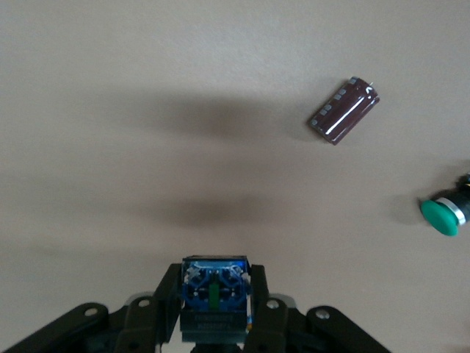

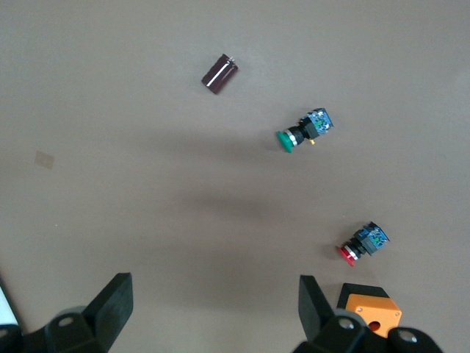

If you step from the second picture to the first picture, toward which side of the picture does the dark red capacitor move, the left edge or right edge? right edge
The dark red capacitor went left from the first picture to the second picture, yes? yes
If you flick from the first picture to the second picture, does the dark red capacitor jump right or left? left
